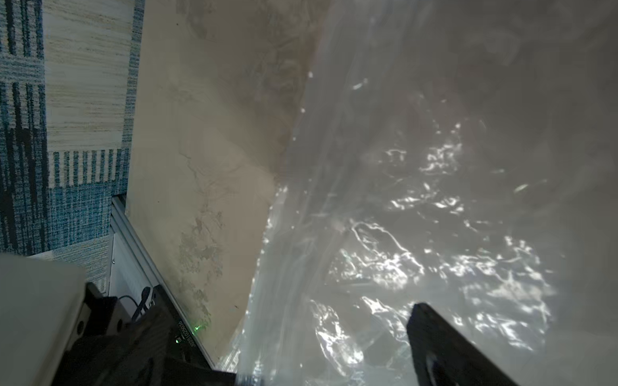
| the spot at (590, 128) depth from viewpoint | 0.133 m |
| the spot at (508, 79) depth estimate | 0.145 m |
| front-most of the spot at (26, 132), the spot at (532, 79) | The spot at (532, 79) |
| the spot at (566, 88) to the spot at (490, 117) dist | 0.030 m |
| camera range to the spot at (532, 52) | 0.138 m |
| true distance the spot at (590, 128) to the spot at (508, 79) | 0.040 m |
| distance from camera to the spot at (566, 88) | 0.134 m |
